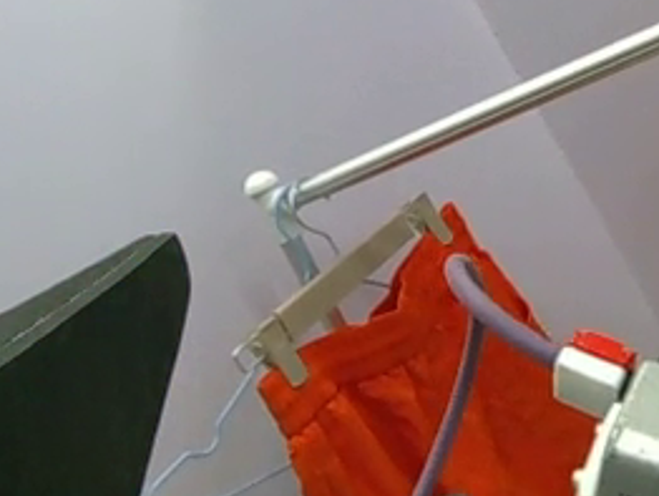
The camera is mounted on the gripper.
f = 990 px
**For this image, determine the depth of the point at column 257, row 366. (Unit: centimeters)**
79.6 centimeters

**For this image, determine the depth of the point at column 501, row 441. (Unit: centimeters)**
92.6 centimeters

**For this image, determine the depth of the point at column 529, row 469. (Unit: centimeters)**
94.4 centimeters

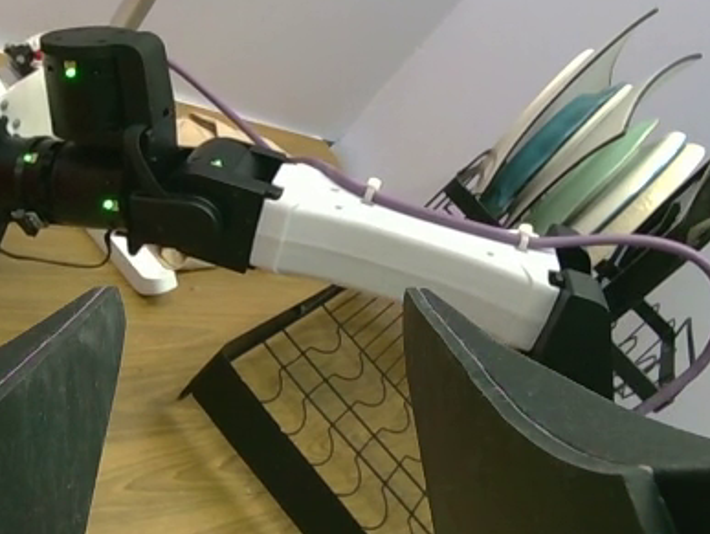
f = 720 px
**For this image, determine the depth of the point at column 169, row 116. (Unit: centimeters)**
42.2 centimeters

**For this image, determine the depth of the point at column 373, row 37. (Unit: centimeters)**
105.9 centimeters

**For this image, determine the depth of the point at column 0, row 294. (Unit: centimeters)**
54.8 centimeters

